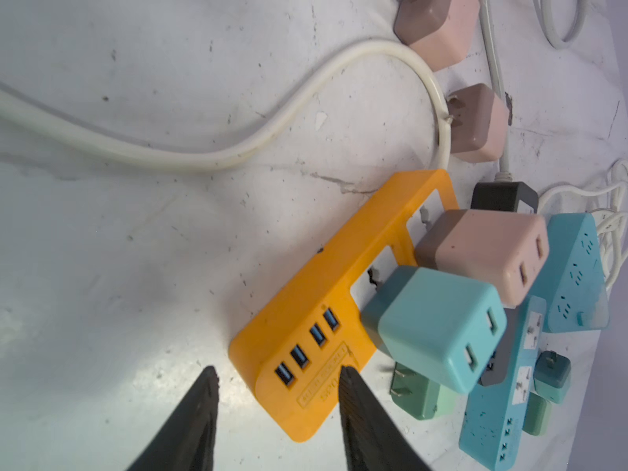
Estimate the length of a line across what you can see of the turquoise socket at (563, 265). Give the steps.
Physical span ~ 13.0 cm
Opposite edges: (556, 215), (573, 331)
Span in the image = sqrt((573 - 556)**2 + (331 - 215)**2) = 117 px
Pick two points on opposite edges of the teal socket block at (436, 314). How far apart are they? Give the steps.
Physical span ~ 4.4 cm
Opposite edges: (408, 368), (457, 275)
Span in the image = sqrt((457 - 408)**2 + (368 - 275)**2) = 105 px
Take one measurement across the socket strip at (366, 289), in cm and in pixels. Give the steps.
Physical span ~ 15.4 cm
Opposite edges: (258, 401), (456, 199)
Span in the image = sqrt((456 - 258)**2 + (401 - 199)**2) = 283 px
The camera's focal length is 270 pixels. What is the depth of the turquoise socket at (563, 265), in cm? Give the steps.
Depth = focal length * physical span / span in the image = 270 * 13.0 / 117 = 30.0 cm
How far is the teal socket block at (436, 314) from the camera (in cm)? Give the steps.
Depth = focal length * physical span / span in the image = 270 * 4.4 / 105 = 11.3 cm
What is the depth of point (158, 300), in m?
0.116
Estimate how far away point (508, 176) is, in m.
0.235
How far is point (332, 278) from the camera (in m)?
0.130
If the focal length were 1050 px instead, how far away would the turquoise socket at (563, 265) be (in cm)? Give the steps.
Depth = focal length * physical span / span in the image = 1050 * 13.0 / 117 = 116.7 cm
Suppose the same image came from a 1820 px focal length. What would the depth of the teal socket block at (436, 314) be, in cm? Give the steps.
Depth = focal length * physical span / span in the image = 1820 * 4.4 / 105 = 76.3 cm
